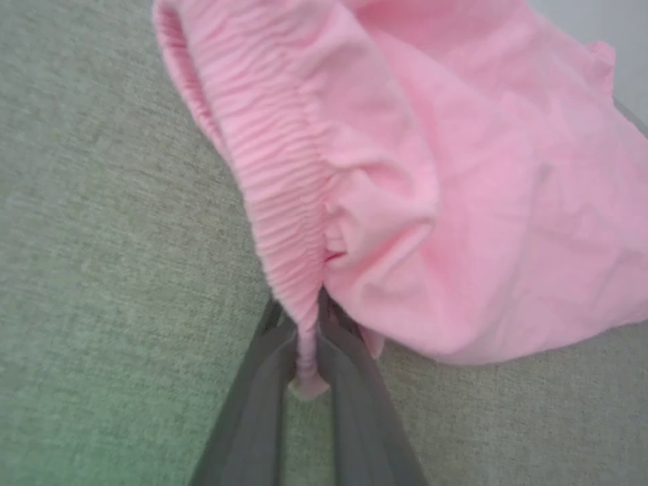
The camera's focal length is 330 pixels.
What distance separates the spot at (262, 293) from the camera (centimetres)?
Roughly 9.7 cm.
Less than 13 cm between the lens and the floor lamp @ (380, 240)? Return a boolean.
There isn't a floor lamp in this view.
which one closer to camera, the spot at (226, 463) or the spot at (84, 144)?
The spot at (226, 463).
